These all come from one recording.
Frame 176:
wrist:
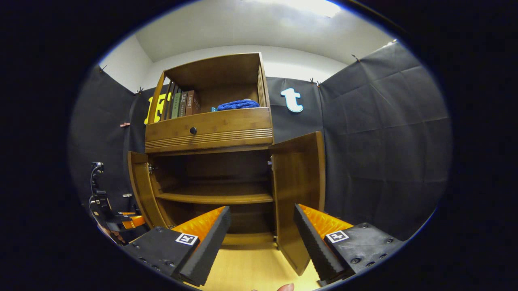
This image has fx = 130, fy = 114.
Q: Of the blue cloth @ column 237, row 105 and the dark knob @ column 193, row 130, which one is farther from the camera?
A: the blue cloth
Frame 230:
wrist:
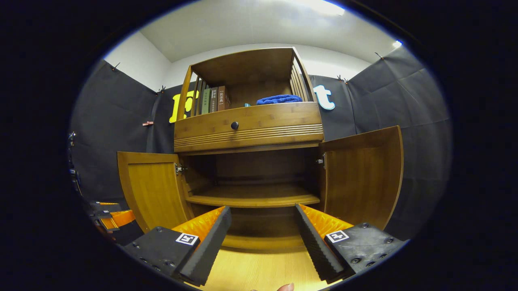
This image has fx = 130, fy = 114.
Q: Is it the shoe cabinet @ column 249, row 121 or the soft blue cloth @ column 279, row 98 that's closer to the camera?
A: the shoe cabinet
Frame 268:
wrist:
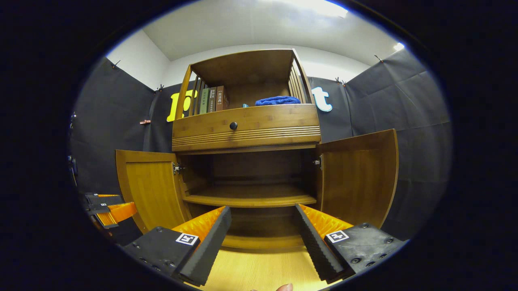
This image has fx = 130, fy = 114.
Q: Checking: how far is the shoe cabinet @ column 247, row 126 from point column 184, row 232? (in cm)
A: 40.1 centimeters
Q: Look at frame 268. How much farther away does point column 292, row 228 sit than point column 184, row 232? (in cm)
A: 57.1 centimeters
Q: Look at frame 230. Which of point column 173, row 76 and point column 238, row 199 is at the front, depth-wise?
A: point column 238, row 199
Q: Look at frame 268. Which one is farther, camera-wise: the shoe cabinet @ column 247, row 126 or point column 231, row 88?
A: point column 231, row 88
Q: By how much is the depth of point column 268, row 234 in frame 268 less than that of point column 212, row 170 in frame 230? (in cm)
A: 21.5 centimeters
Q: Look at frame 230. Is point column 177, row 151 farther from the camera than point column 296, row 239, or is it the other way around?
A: point column 296, row 239
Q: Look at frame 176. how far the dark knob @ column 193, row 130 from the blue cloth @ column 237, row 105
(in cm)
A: 25.0 centimeters
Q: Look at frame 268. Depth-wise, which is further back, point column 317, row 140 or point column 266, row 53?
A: point column 266, row 53
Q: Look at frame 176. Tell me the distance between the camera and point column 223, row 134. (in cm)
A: 46.4 centimeters
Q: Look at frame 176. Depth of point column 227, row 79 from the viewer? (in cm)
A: 80.7 centimeters
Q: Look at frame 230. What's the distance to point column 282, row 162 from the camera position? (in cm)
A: 87.5 centimeters
